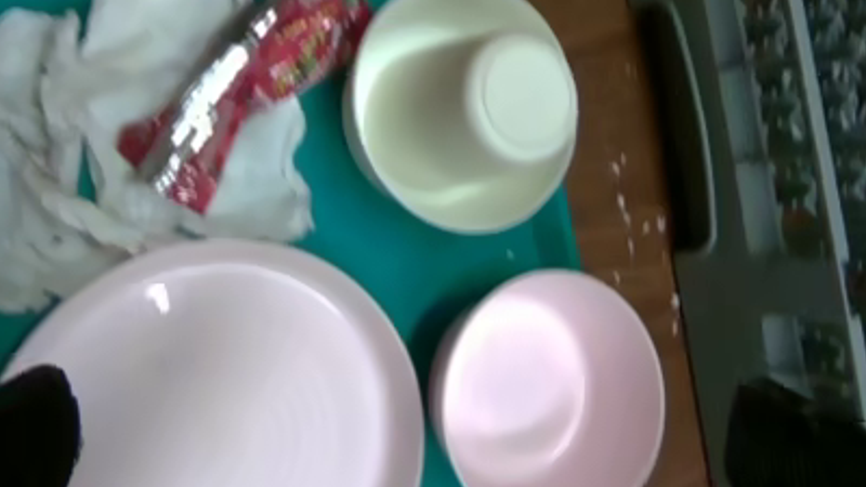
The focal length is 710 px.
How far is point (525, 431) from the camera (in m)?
0.368
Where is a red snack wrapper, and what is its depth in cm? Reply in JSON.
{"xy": [295, 37], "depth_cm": 30.9}
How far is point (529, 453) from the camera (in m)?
0.367
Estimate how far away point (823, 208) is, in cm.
35.7
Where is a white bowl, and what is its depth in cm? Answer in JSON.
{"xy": [462, 87], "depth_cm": 28.7}
